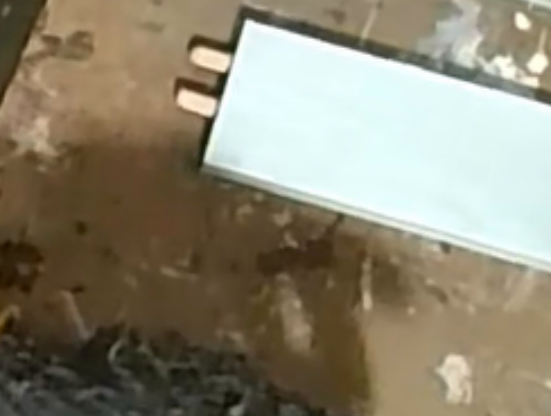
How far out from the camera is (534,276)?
1.799 ft

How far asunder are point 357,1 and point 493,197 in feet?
0.341

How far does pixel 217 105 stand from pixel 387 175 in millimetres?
74

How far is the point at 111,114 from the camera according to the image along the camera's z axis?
546 millimetres

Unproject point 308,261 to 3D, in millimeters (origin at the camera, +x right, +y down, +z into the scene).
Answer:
(13, 21, 538)

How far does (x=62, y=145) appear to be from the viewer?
0.538 meters

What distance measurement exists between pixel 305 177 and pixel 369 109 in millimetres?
38

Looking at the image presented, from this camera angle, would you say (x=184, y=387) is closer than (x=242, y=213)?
Yes

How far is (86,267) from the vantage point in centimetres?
52.6

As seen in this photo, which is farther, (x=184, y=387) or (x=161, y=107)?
(x=161, y=107)

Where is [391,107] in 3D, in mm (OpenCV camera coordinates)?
(47, -41, 543)

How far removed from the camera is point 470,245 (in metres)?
0.539

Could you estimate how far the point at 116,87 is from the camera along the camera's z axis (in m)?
0.549

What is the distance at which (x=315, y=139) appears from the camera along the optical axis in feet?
1.754

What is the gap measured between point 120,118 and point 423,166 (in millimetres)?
125

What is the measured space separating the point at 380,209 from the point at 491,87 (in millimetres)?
70

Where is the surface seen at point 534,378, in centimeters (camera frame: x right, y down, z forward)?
(10.3, 6.8, 53.9)

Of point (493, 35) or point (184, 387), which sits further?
point (493, 35)

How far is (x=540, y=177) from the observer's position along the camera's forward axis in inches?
21.28

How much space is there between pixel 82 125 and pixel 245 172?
0.237 feet

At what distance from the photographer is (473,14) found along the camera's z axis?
0.574m
